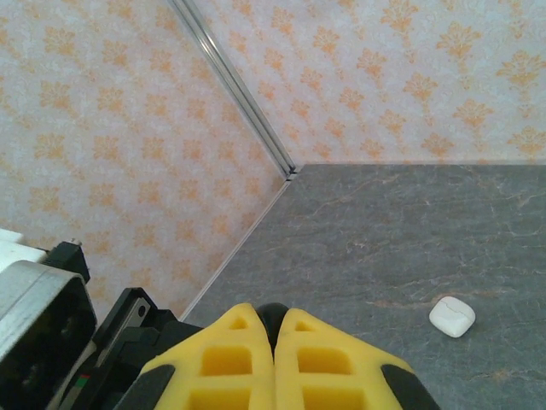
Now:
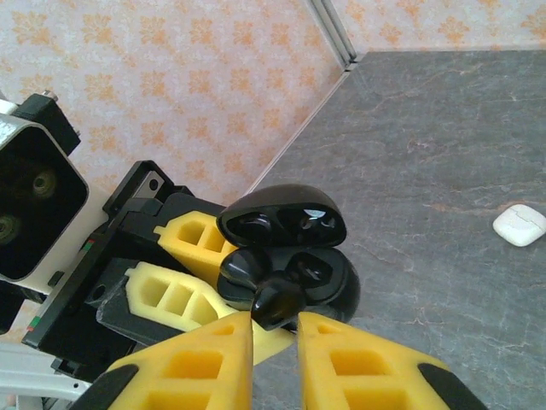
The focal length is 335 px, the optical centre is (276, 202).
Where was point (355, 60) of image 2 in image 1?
[294, 171]
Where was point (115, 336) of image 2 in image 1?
moved
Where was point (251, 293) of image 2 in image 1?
moved
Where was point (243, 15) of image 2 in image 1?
[192, 135]
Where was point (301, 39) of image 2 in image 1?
[245, 154]
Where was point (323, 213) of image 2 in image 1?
moved
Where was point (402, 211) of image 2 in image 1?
[347, 310]
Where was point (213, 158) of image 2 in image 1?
[160, 265]
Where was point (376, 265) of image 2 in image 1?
hidden
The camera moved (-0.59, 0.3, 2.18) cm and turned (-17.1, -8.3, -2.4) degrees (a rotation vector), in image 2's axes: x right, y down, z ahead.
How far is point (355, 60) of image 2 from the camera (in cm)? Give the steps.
Same point in image 1: (294, 171)
Lens distortion: small
Without the rotation = (294, 171) rotated by (17.1, 8.3, 2.4) degrees = (351, 64)
Disparity in x = 351 − 355 = -4 px, too small to triangulate
Estimated depth ≈ 84.5 cm
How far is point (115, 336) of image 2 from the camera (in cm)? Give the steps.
Same point in image 1: it moved, so can't triangulate
Estimated depth ≈ 14.4 cm
